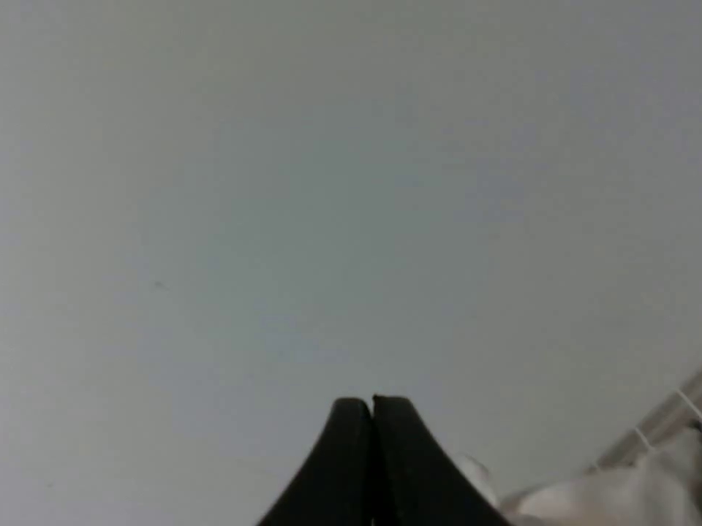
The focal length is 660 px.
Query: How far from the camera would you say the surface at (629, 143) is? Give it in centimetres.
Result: 53.0 cm, roughly.
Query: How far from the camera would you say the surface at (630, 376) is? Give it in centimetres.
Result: 60.1 cm, roughly.
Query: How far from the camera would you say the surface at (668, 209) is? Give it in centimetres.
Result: 54.8 cm, roughly.
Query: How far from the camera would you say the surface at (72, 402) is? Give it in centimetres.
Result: 58.1 cm, roughly.
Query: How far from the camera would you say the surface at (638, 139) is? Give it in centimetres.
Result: 53.0 cm, roughly.
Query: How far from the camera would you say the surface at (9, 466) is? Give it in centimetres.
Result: 60.0 cm, roughly.
